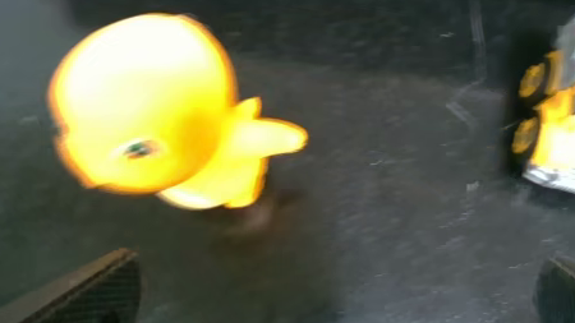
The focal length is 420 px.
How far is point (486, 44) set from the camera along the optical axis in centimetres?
30.0

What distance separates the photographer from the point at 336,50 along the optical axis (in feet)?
1.01

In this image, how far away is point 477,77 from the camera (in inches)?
11.42

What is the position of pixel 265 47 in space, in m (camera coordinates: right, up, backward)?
(-0.016, 0.086, -0.314)

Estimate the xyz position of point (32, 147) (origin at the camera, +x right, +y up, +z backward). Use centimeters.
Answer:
(-17.6, 1.0, -29.7)

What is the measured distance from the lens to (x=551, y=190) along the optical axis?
0.837ft

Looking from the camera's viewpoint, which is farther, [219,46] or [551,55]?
[219,46]

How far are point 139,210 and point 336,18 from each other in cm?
20.1

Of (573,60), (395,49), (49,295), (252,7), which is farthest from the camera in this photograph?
(252,7)

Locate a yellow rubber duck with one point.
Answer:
(151, 109)

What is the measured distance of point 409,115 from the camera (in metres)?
0.28

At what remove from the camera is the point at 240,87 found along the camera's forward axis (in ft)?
0.99

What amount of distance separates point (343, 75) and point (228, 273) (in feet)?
0.52

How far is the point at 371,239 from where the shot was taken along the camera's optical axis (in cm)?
25.3

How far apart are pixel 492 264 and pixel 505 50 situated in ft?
0.53

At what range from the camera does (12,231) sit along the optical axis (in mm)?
274

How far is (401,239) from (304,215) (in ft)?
0.20

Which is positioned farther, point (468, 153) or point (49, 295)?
point (468, 153)
